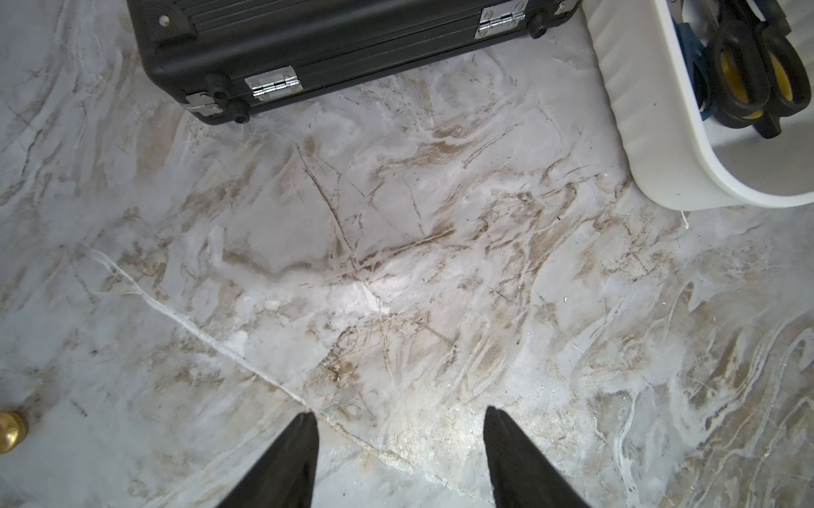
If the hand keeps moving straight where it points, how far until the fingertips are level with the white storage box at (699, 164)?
Approximately 10.3cm.
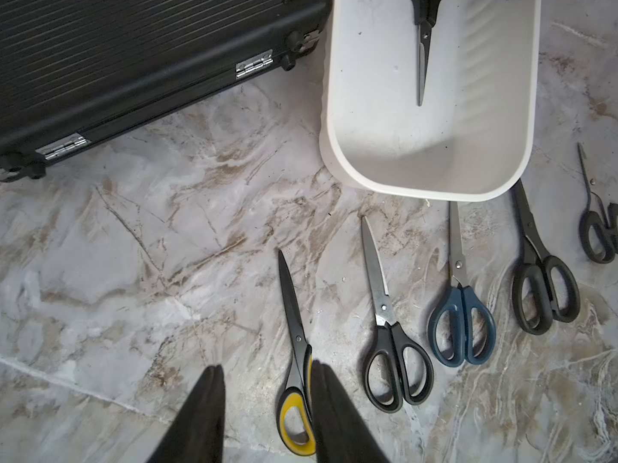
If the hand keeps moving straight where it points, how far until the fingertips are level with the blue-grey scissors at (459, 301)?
Approximately 14.3cm.
